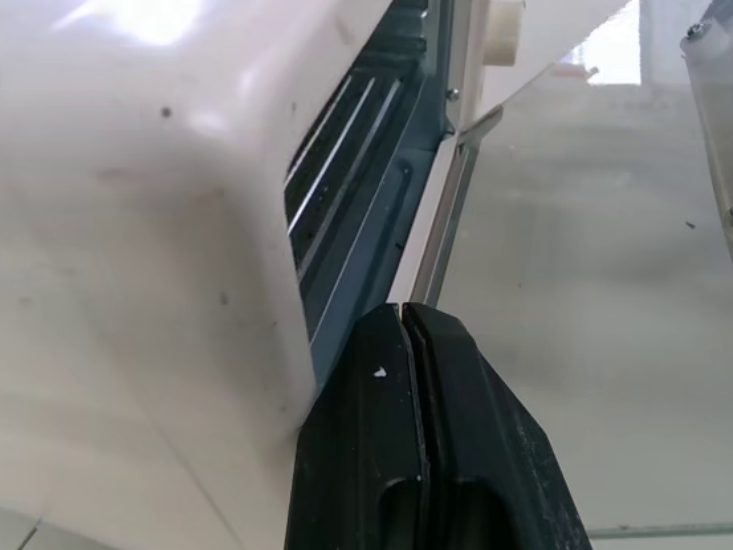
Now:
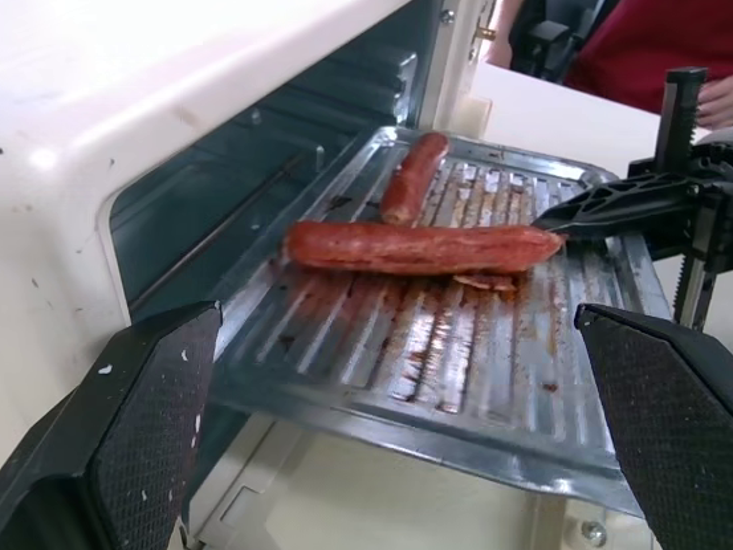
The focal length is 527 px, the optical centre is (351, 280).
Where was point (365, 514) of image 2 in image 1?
hidden
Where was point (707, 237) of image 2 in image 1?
out of view
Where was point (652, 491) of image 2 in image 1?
on the gripper
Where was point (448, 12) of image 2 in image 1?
out of view
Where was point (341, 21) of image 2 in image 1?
out of view
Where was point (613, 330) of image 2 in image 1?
on the gripper
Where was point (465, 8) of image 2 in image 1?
out of view
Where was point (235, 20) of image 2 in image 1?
out of view
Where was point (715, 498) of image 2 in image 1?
on the gripper
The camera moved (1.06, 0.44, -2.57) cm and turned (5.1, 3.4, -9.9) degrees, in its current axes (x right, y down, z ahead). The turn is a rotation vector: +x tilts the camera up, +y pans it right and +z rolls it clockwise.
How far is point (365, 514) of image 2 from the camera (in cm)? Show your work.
In image 1: hidden, so can't triangulate
Depth: about 22.3 cm
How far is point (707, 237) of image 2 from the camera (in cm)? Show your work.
In image 1: out of view, so can't triangulate
Depth: about 22.2 cm
